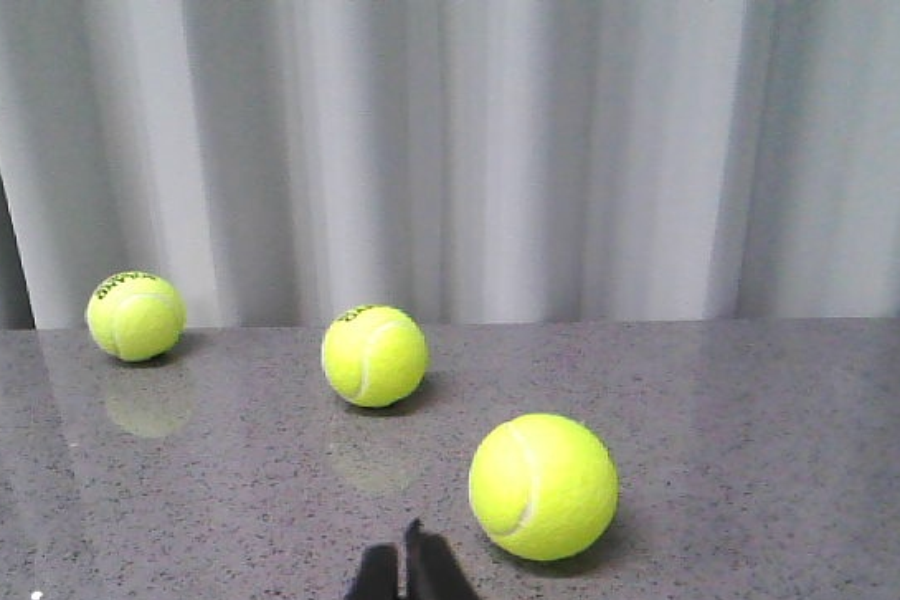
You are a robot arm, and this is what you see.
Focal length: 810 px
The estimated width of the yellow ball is 6.7 cm.
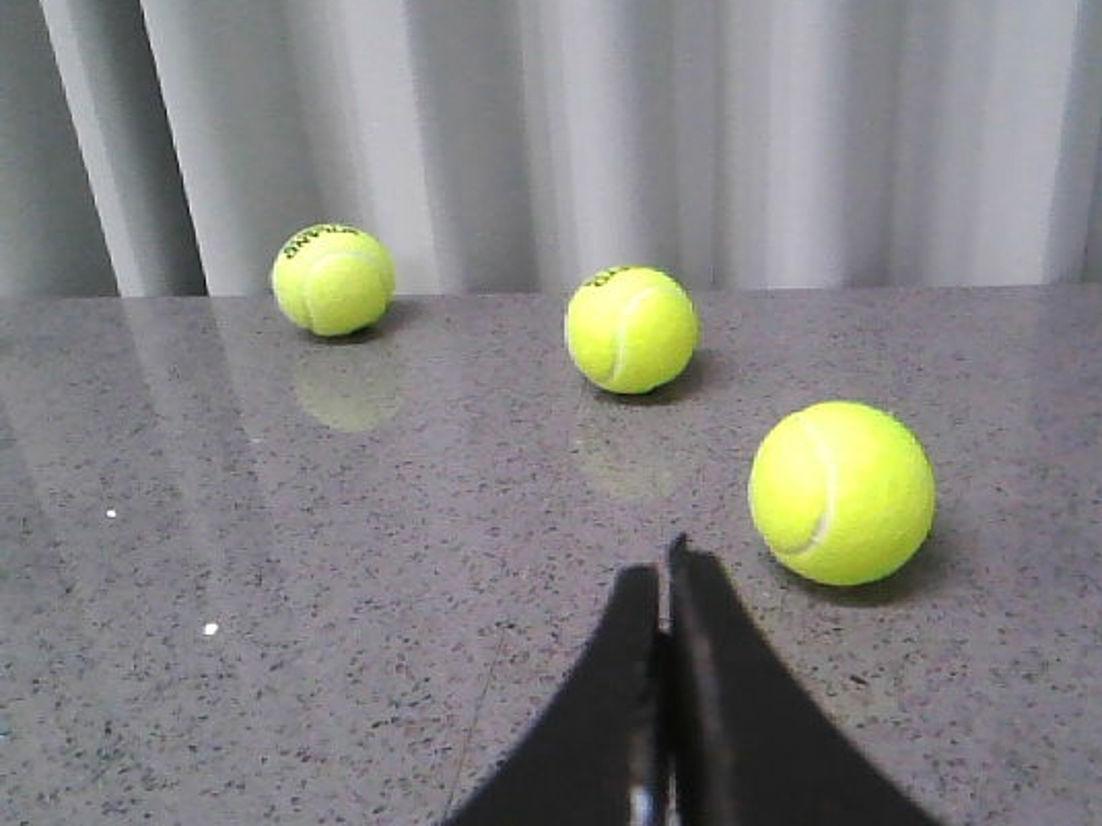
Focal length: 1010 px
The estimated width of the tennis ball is 6.7 cm.
